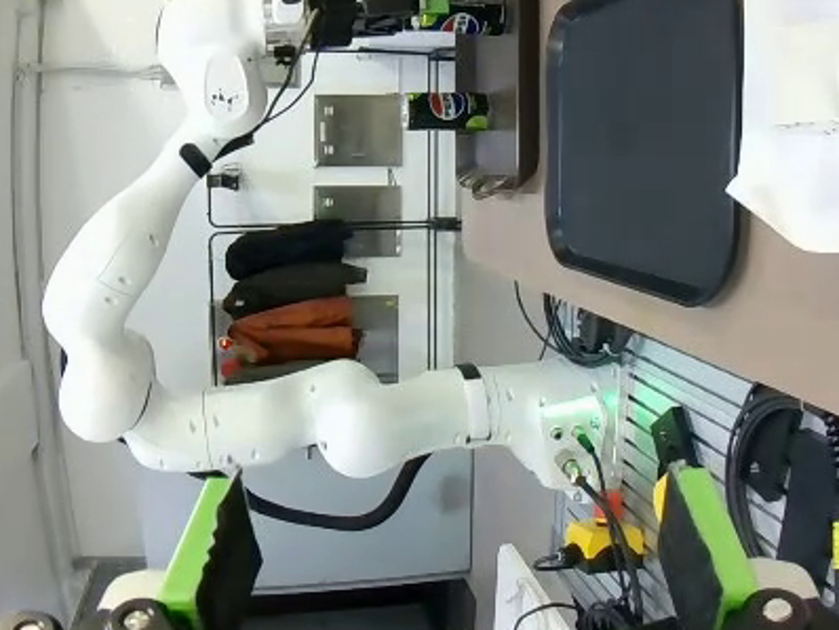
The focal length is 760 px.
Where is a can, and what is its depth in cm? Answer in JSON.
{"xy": [428, 110], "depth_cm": 97.6}
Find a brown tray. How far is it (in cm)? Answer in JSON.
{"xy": [494, 66], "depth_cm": 98.7}
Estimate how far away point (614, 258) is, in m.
0.678
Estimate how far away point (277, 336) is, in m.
4.034
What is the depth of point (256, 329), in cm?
397.8
